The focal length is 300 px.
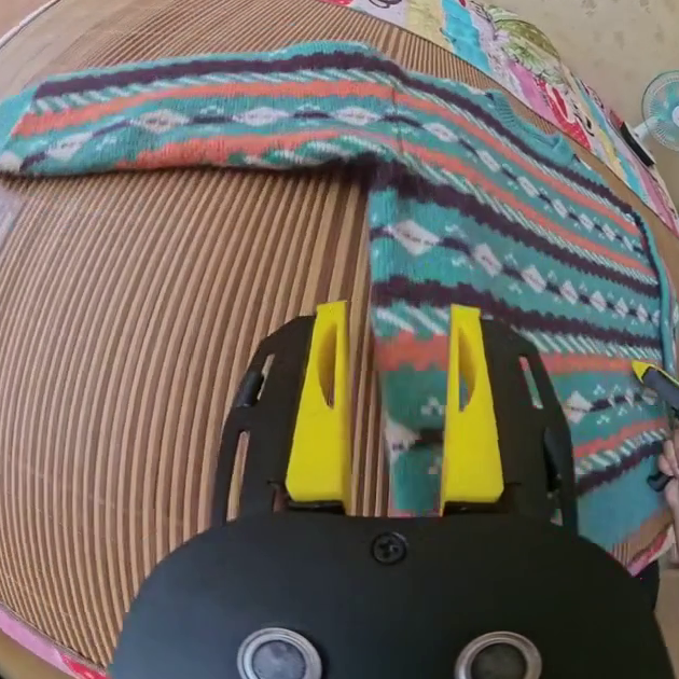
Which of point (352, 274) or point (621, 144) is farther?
point (621, 144)

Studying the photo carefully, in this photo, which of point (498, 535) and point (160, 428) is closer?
point (498, 535)

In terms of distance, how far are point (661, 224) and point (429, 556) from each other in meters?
1.367

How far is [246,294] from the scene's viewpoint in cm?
23.2

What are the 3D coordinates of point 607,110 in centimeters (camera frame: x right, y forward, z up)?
(133.5, 86.0, 119.3)

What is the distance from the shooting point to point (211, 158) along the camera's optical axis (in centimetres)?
24.0

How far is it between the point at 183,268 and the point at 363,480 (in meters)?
0.211

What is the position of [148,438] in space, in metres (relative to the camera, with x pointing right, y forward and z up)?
(-0.134, 0.188, -0.069)

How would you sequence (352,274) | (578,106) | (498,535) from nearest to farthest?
(498,535)
(352,274)
(578,106)

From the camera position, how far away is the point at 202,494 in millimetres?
188

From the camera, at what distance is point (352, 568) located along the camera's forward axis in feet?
0.157

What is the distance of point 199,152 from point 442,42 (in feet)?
2.214

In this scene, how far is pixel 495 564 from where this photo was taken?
1.69 inches

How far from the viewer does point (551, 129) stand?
1.691 ft

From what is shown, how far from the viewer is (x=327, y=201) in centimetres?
27.4

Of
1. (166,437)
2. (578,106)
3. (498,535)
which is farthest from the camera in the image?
(578,106)

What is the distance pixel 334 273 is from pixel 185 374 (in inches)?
5.60

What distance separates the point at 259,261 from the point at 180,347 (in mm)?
91

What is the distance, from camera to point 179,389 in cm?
20.2

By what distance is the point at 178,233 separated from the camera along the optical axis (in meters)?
0.227

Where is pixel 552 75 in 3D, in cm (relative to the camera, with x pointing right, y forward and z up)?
(73.8, 65.7, 97.9)

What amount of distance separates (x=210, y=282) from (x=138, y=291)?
0.192ft

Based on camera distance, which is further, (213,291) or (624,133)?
(624,133)
